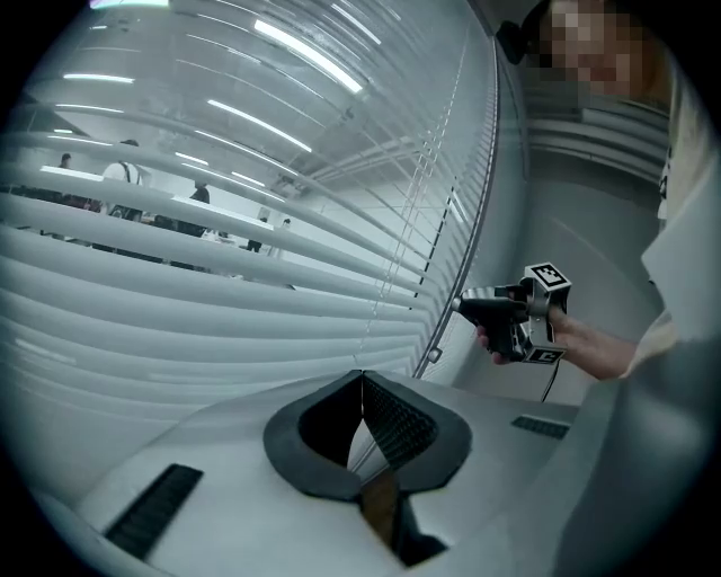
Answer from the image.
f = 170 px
Which one is closer to the lens, the surface at (206, 321) or the surface at (388, 365), in this image? Answer: the surface at (206, 321)
How far is the surface at (426, 320) from where the picture was taken? Answer: approx. 28.3 cm
which is nearer, the surface at (367, 314) or the surface at (227, 293) Answer: the surface at (227, 293)
Checking: how far is the surface at (465, 299) from my camera right now? Answer: approx. 26.7 cm
Quick one: depth of the surface at (277, 295)? Answer: approx. 11.1 cm
Give an estimate of the distance between the surface at (465, 299) and the surface at (388, 365). Answer: approx. 17.3 cm
